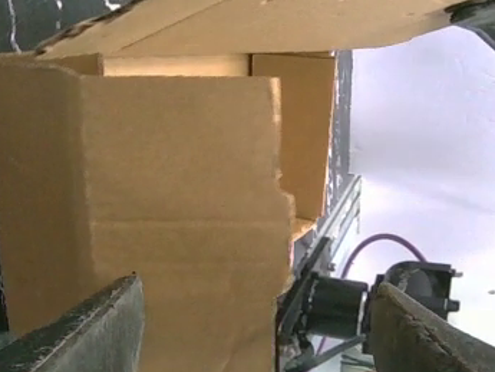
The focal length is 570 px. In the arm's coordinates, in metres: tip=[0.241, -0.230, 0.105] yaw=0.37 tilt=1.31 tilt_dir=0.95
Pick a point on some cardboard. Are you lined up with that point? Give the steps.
Cardboard: pixel (158, 138)
Spot straight below the gripper: (254, 293)
Offset right in the picture ≈ -0.011 m
Offset up in the picture ≈ 0.042 m
Picture right, in the arm's axes = (cos(yaw), sin(yaw)) = (cos(0.37), sin(0.37)) = (0.932, 0.362)
Picture up, in the arm's axes = (-sin(yaw), cos(yaw)) = (-0.362, 0.932)
Move = offset right × picture right + offset up × picture up = -0.011 × (0.932, 0.362) + 0.042 × (-0.362, 0.932) = (-0.025, 0.035) m
Target = tip + move = (0.241, -0.230) + (-0.025, 0.035) = (0.216, -0.195) m
Length of the move = √((-0.025)² + 0.035²) = 0.043 m
Lined up (within 0.02 m)? 0.043 ≥ 0.02, so no
